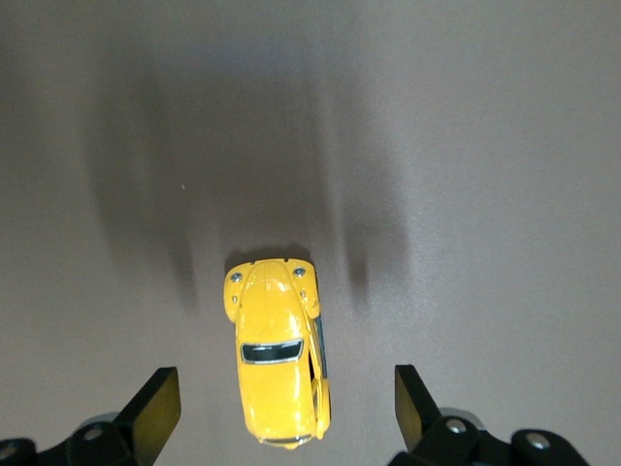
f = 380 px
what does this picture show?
a yellow toy car sits on a plain grey surface between the two dark jaws of a gripper, with soft shadows stretching out ahead of it.
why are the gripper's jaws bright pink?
they aren't pink, the gripper's jaws are mostly black.
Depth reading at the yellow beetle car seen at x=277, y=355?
about 15.7 centimeters
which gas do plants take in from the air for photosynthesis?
carbon dioxide
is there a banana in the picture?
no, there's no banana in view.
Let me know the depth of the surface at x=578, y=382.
about 20.1 centimeters
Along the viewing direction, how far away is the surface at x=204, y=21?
about 17.1 centimeters
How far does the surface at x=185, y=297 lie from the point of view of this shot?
about 20.1 centimeters
